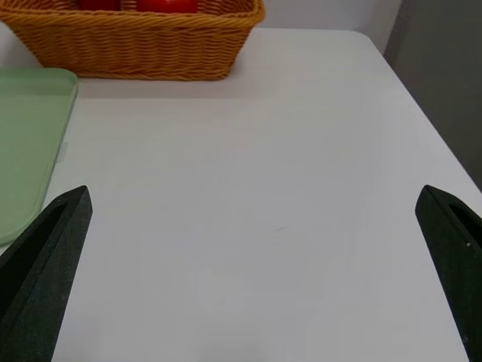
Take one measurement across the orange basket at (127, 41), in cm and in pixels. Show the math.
True span ≈ 25.2 cm
Edges: (11, 30), (251, 30)
Apparent span = 251 - 11 = 240 px
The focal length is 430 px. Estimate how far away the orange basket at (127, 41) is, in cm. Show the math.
Depth = focal length × true span / apparent span = 430 × 25.2 / 240 = 45.1 cm
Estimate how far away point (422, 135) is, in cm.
45.6
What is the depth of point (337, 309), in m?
0.30
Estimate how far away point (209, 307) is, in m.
0.30
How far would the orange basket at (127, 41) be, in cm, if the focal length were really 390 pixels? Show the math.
Depth = focal length × true span / apparent span = 390 × 25.2 / 240 = 41.0 cm
